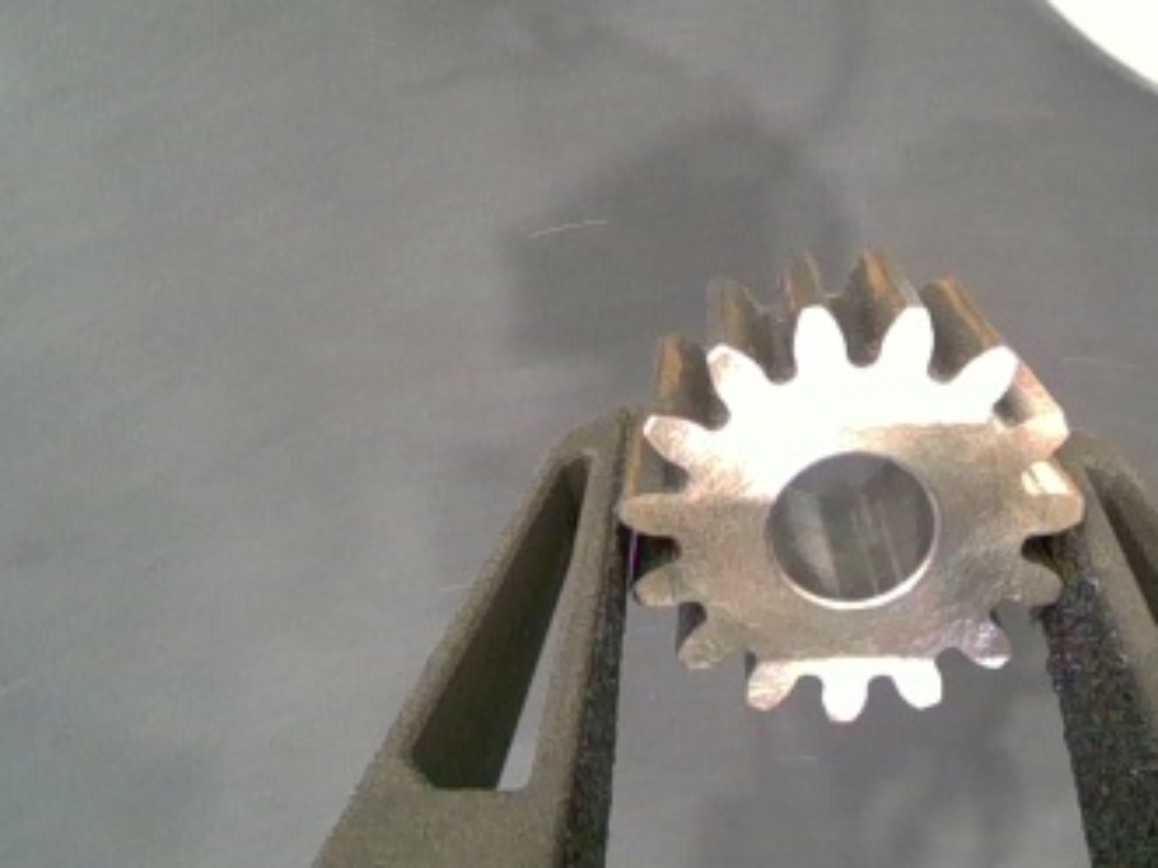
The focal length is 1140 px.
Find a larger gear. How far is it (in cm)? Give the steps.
Location: (844, 565)
Opposite edges: (642, 533), (1056, 446)
Size in pixels = sqrt((1056 - 642)^2 + (533 - 446)^2) = 423 px
True size ≈ 3.8 cm
Distance from the camera = focal length * true size / size in pixels = 1140 * 3.8 / 423 = 10.2 cm
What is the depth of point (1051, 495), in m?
0.101
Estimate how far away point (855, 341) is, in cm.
10.3
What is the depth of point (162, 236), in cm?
20.0
